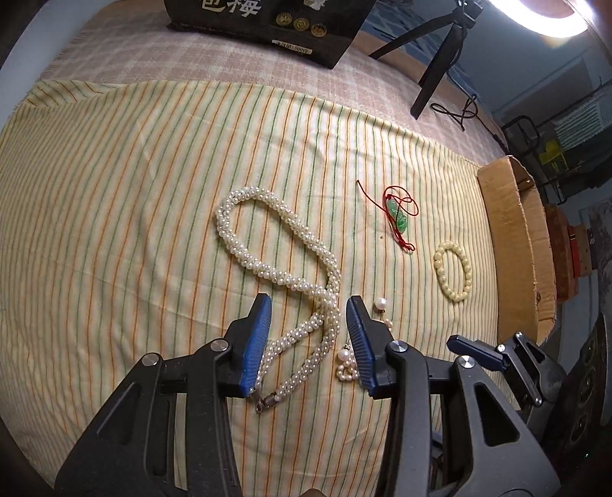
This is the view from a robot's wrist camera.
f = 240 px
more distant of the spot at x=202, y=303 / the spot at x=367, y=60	spot at x=367, y=60
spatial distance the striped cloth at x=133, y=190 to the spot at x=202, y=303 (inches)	3.4
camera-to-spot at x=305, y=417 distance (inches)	5.0
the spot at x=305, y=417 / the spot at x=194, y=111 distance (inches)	9.4
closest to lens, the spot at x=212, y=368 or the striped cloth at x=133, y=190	spot at x=212, y=368
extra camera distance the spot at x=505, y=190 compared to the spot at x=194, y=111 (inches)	2.7
